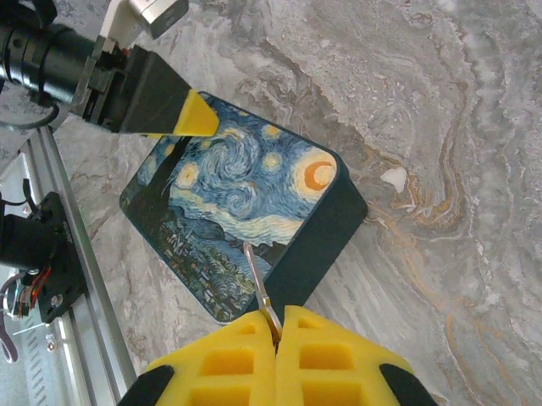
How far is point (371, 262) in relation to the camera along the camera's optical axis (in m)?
0.245

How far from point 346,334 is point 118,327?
1.110 feet

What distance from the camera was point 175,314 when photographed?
0.313 m

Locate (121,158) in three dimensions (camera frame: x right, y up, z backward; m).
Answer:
(-0.207, 0.062, -0.454)

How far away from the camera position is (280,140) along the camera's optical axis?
0.229 m

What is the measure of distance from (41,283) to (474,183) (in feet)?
1.571

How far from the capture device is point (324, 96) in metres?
0.324

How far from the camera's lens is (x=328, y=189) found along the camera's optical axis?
19.9 cm

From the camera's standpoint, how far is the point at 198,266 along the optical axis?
8.82 inches

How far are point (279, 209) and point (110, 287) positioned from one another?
0.860 ft

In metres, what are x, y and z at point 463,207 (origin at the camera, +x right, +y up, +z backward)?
(0.133, -0.003, -0.229)

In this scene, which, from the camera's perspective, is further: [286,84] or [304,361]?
[286,84]

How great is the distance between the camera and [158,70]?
0.224 meters

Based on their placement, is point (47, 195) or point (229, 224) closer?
point (229, 224)

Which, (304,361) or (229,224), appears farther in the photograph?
(229,224)

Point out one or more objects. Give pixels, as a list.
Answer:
- key [258,286]

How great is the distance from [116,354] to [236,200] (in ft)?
0.748

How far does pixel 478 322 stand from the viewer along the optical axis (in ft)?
0.661
